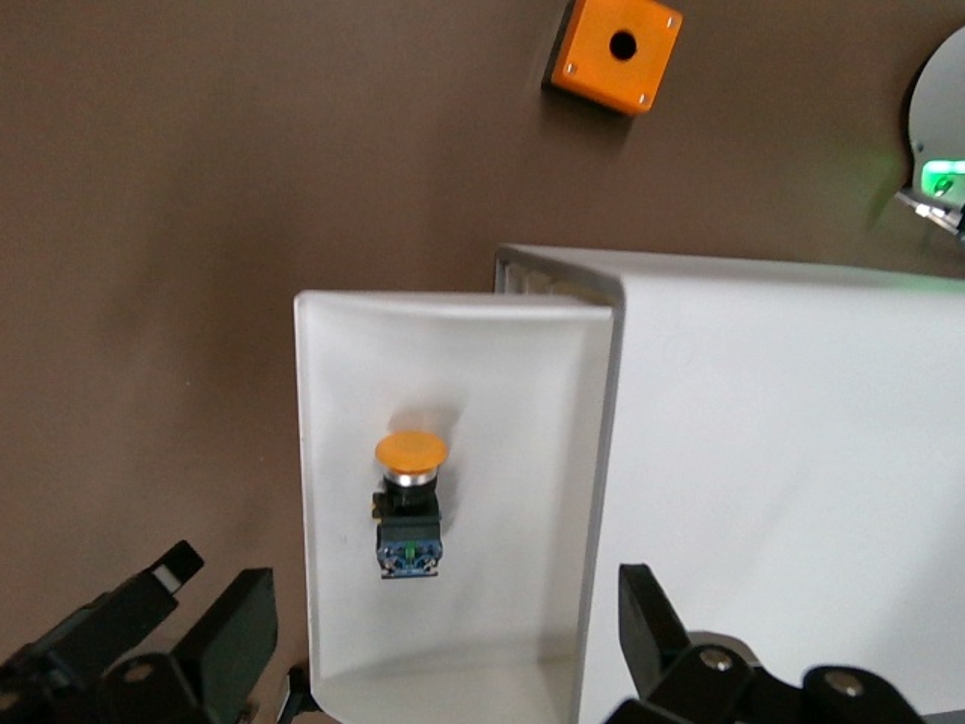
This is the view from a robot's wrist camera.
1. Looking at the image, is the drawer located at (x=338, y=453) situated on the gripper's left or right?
left
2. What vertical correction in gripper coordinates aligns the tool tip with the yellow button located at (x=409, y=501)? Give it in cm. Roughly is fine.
3 down
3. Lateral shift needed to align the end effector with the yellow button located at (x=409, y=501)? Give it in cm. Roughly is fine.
3 left
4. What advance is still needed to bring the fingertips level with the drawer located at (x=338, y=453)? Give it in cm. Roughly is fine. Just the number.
17
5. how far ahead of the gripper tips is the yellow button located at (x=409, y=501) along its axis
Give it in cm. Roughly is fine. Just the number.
15
